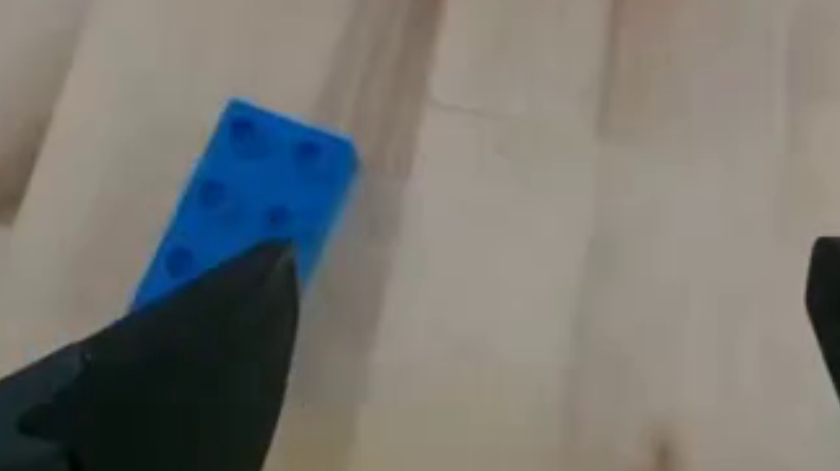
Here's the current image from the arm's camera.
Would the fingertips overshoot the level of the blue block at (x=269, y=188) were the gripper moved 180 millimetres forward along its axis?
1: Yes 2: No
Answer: 1: Yes
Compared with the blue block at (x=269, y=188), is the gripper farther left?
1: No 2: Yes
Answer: 1: No
